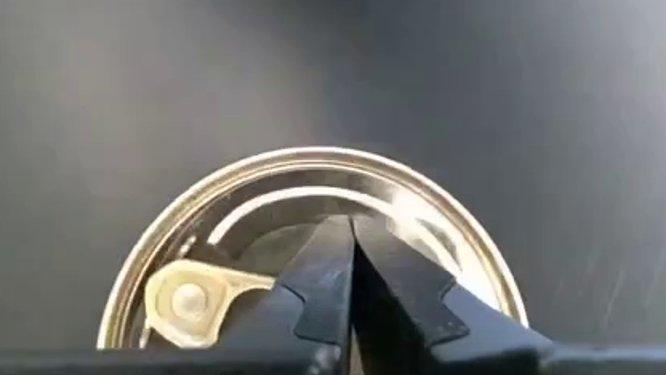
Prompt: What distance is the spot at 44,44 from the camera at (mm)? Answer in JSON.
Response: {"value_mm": 143}

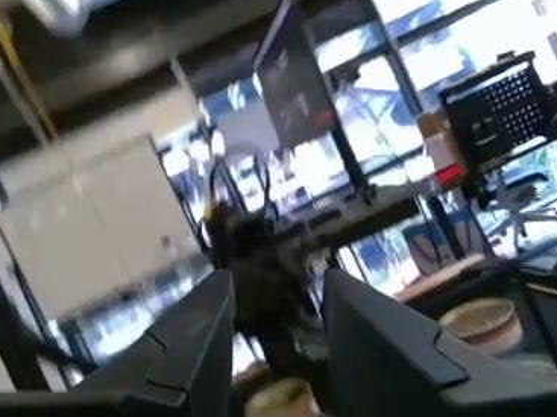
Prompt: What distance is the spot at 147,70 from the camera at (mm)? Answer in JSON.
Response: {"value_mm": 2930}

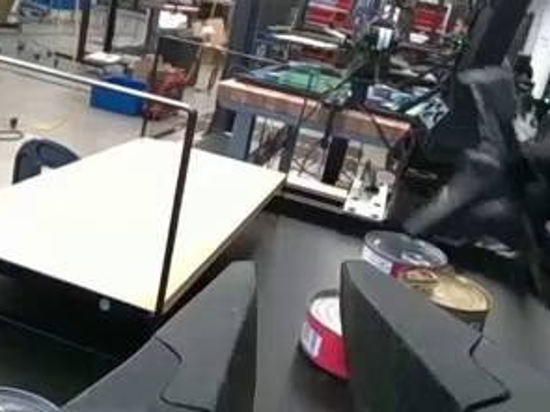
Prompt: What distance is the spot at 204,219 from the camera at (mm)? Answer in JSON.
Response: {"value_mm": 555}

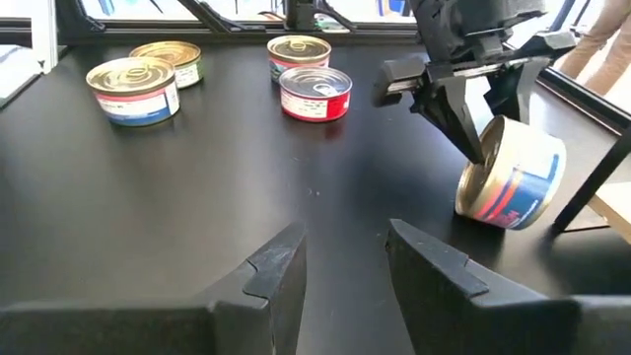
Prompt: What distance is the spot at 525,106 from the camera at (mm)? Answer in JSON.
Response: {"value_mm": 274}

